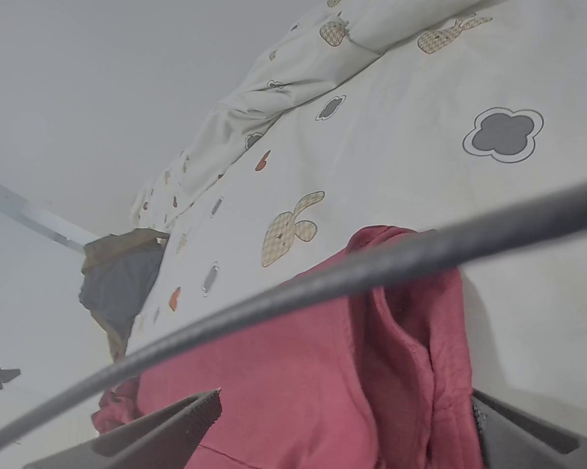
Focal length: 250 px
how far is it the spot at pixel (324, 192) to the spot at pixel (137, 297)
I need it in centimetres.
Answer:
71.0 centimeters
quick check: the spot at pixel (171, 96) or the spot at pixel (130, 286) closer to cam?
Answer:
the spot at pixel (130, 286)
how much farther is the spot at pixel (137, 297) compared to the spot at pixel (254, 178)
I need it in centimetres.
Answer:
30.1 centimeters
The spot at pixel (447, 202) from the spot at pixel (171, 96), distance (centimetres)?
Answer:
122.7 centimeters
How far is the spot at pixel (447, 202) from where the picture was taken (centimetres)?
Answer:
12.0 centimeters
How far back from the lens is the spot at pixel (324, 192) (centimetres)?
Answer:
21.5 centimeters
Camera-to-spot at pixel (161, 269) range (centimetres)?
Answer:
67.7 centimeters
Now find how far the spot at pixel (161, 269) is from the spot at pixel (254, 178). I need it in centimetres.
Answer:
46.0 centimeters
